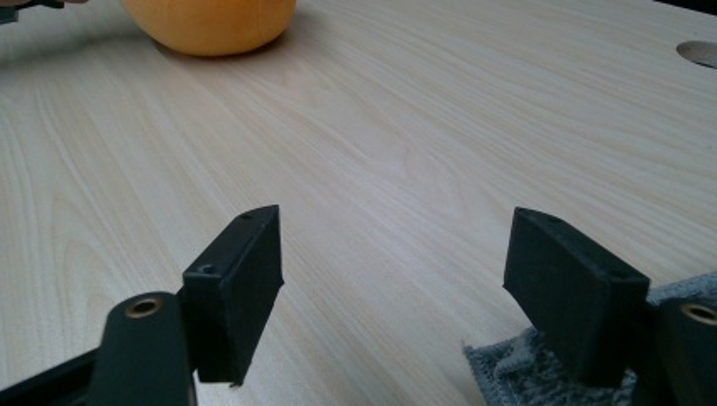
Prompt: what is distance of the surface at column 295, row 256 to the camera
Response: About 7.1 inches from the camera.

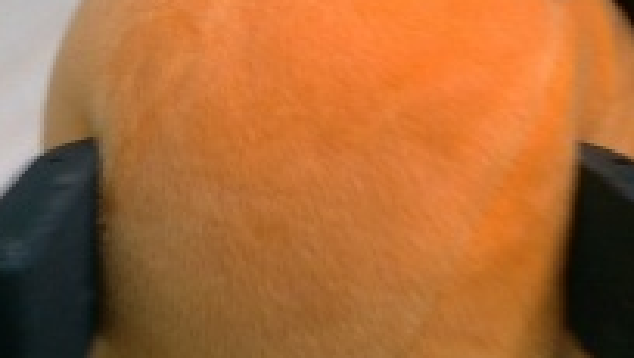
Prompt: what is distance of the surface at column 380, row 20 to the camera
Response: About 3.3 inches from the camera.

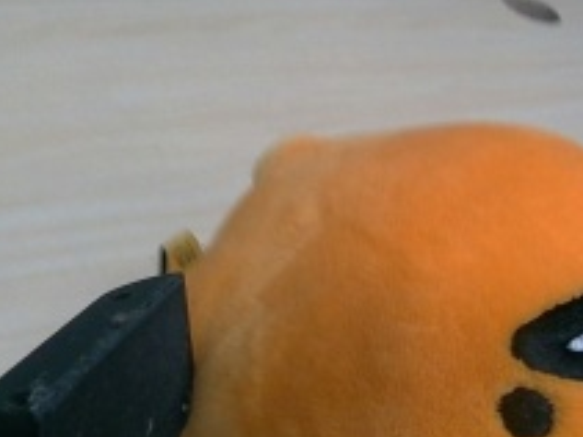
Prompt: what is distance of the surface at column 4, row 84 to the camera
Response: About 10.5 inches from the camera.

